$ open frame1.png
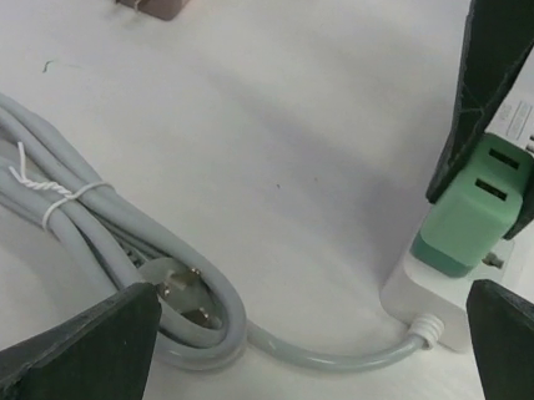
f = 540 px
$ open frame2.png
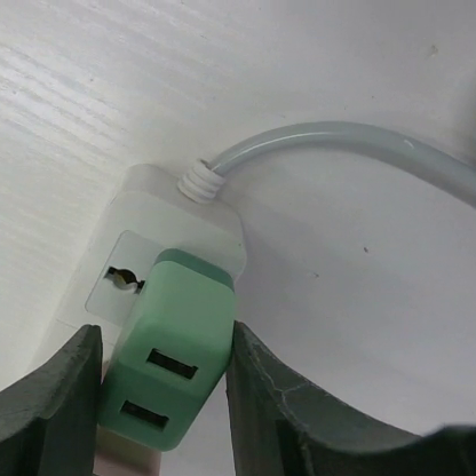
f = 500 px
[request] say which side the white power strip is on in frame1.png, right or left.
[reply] right
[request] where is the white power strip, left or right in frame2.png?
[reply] left
